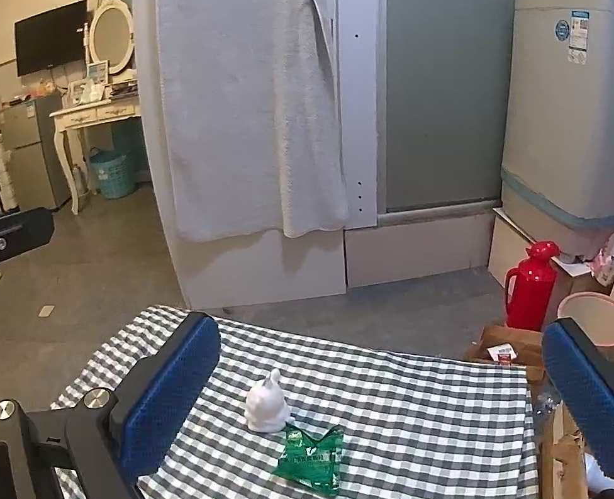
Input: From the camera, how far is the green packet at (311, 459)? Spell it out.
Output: one foot
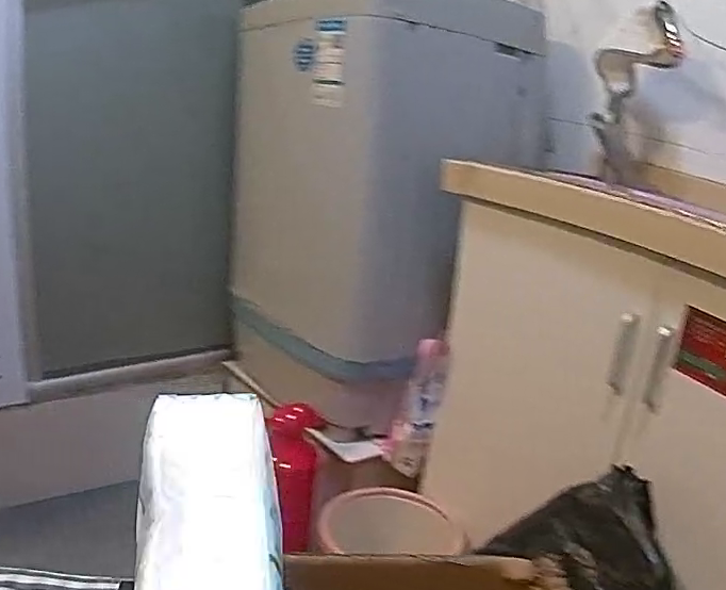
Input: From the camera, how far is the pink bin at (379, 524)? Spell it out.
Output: four feet
